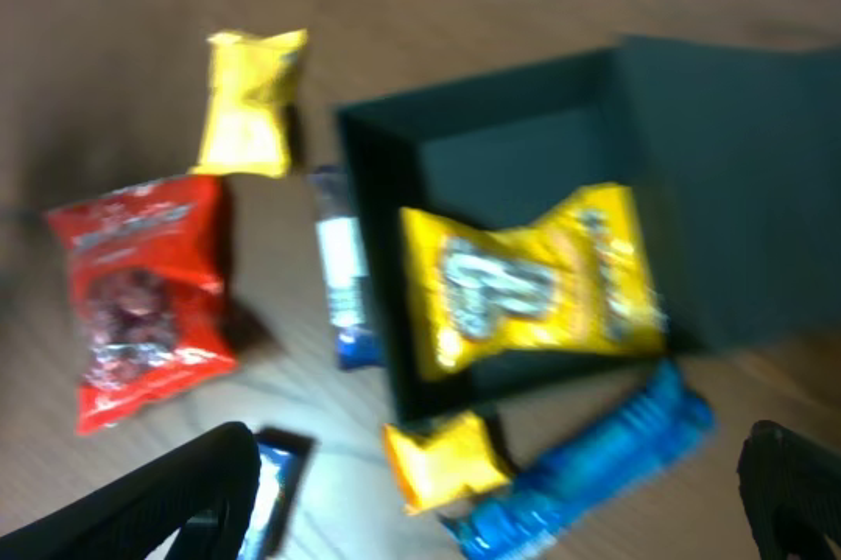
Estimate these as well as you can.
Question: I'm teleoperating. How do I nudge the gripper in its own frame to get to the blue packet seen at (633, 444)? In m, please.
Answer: right 0.083 m, down 0.143 m, forward 0.161 m

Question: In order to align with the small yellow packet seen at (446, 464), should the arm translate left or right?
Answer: left

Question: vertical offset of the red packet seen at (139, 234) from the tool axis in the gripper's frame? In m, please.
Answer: down 0.044 m

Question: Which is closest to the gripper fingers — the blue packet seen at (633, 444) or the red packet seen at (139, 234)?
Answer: the blue packet

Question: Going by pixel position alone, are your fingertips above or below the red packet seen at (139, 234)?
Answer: below

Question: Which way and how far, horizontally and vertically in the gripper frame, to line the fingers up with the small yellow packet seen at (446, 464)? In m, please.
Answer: left 0.030 m, down 0.163 m

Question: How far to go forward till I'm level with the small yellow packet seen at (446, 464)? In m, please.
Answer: 0.164 m

